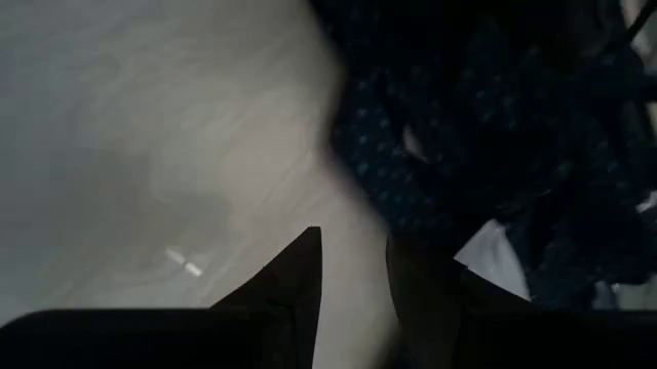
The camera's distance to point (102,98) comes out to 14.7 cm.
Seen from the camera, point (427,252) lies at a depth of 8.6 cm.
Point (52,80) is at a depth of 13.8 cm.
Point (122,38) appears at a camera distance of 15.1 cm.
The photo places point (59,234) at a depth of 14.0 cm.
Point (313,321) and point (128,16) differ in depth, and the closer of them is point (313,321).
